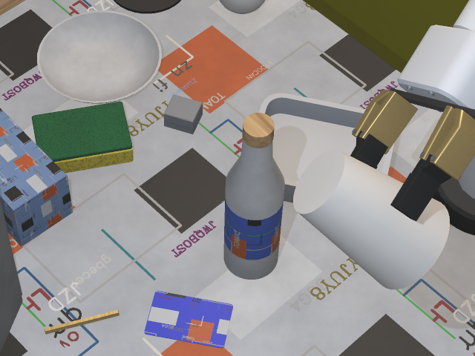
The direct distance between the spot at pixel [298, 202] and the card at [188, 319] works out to 1 foot.
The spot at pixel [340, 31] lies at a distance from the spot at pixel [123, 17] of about 1 foot.
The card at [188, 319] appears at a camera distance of 4 feet.
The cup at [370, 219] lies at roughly 3 feet from the camera.
